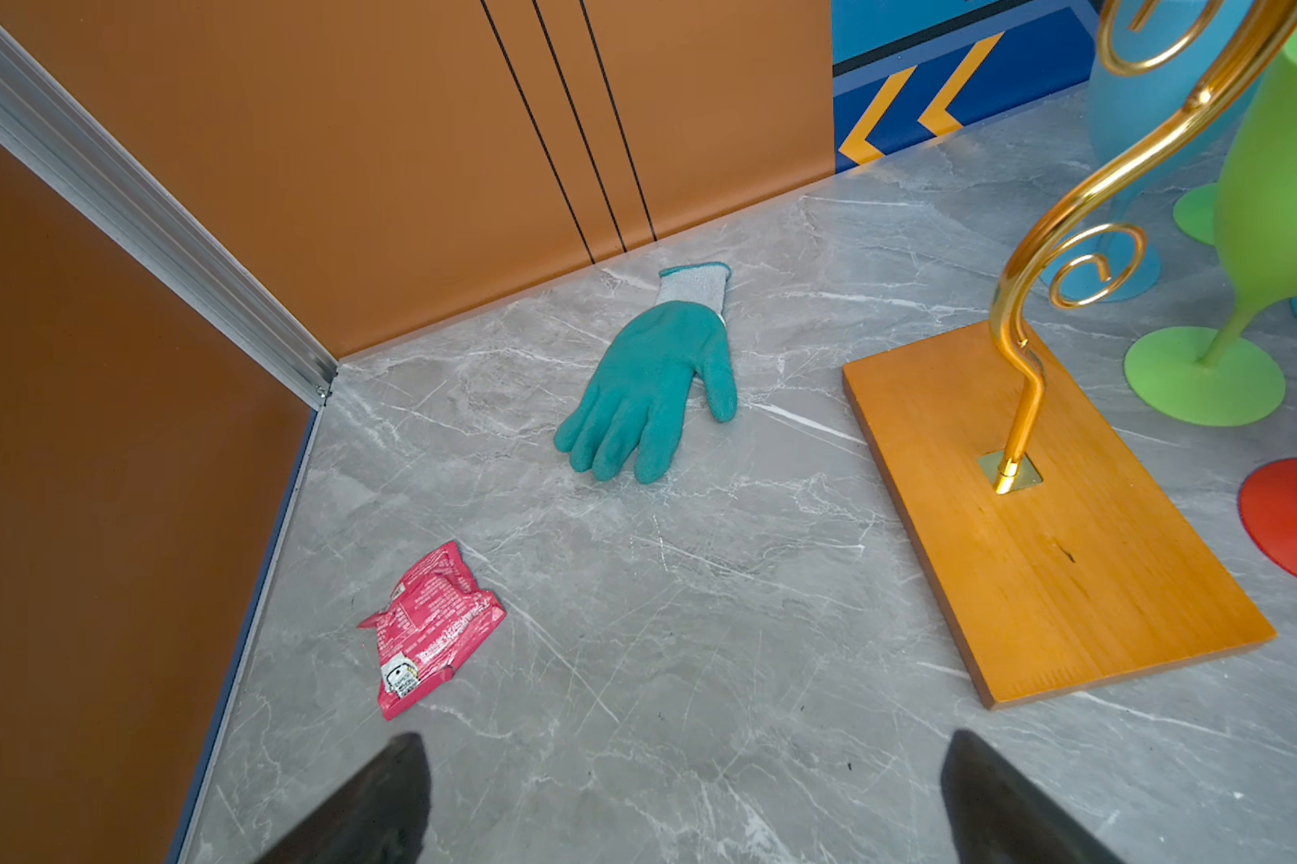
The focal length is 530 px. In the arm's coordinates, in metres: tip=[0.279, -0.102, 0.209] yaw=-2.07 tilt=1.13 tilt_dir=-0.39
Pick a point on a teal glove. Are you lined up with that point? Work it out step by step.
Teal glove: pixel (666, 347)
Spot straight below the gripper: (779, 846)
Gap right in the picture ≈ -0.051 m
Gap up in the picture ≈ 0.306 m
Picture right, in the arm's axes = (cos(yaw), sin(yaw)) = (cos(-2.07), sin(-2.07)) = (-0.479, -0.878)
Picture up, in the arm's axes = (-sin(yaw), cos(yaw)) = (0.878, -0.479)
Move = gap right * picture right + gap up * picture up = -0.051 * (-0.479, -0.878) + 0.306 * (0.878, -0.479) = (0.293, -0.102) m
Target = tip + move = (0.279, -0.102) + (0.293, -0.102) = (0.572, -0.204) m
Distance to move = sqrt(0.293^2 + (-0.102)^2) = 0.310 m
Lined up (within 0.02 m)? 0.310 >= 0.02, so no
